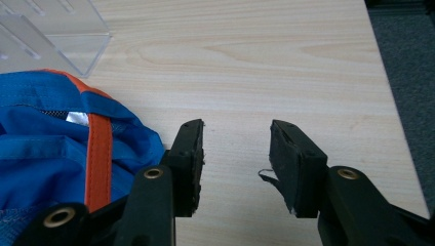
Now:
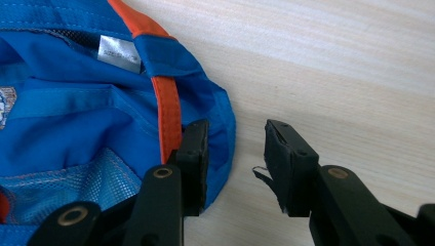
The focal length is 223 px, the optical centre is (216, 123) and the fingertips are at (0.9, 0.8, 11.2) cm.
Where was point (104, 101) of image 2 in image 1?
[57, 151]
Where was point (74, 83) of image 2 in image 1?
[33, 135]
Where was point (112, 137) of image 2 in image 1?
[59, 188]
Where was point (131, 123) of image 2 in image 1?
[80, 173]
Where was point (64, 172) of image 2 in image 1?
[0, 214]
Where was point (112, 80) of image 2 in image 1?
[67, 133]
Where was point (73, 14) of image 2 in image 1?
[50, 100]
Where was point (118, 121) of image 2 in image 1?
[67, 169]
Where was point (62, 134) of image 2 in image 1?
[13, 178]
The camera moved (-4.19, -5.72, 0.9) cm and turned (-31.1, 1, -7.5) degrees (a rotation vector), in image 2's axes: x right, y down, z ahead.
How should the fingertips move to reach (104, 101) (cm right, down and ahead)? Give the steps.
Match in image 1: (57, 151)
Lens distortion: small
With the camera's turn undone = (57, 151) rotated by (31.1, -1, 7.5) degrees = (38, -2)
Disparity in y = -2 − 101 = -103 px
Pixels from centre = -2 − 123 = -125 px
Depth = (focal length × move down − pixels from centre × move ahead) ÷ disparity = (223 × (-5.72) − (-125) × 0.9) ÷ (-103) = (-1275.56 − (-112.5)) ÷ (-103) = -1163.06 ÷ (-103) = 11.3 cm
Right of the camera = (x − centre x) × depth ÷ focal length = (104 − 216) × 11.3 ÷ 223 = -5.7 cm
Down from the camera = (y − centre y) × depth ÷ focal length = (101 − 123) × 11.3 ÷ 223 = -1.1 cm
Offset = (right, down, depth) − fingertips = (-5.7, -1.1, 11.3) − (0.9, 0.8, 11.2) = (-6.6, -1.9, 0.1) cm
If I closed now, would that point be between the fingertips? no
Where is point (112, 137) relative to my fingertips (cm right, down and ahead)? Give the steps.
Match in image 1: (59, 188)
Lens distortion: small
With the camera's turn undone = (59, 188) rotated by (31.1, -1, 7.5) degrees = (51, 42)
Disparity in y = 42 − 137 = -95 px
Pixels from centre = 42 − 123 = -81 px
Depth = (focal length × move down − pixels from centre × move ahead) ÷ disparity = (223 × (-5.72) − (-81) × 0.9) ÷ (-95) = (-1275.56 − (-72.9)) ÷ (-95) = -1202.66 ÷ (-95) = 12.7 cm
Right of the camera = (x − centre x) × depth ÷ focal length = (112 − 216) × 12.7 ÷ 223 = -5.9 cm
Down from the camera = (y − centre y) × depth ÷ focal length = (137 − 123) × 12.7 ÷ 223 = 0.8 cm
Offset = (right, down, depth) − fingertips = (-5.9, 0.8, 12.7) − (0.9, 0.8, 11.2) = (-6.8, 0.0, 1.5) cm
If I closed now, would that point be between the fingertips? no
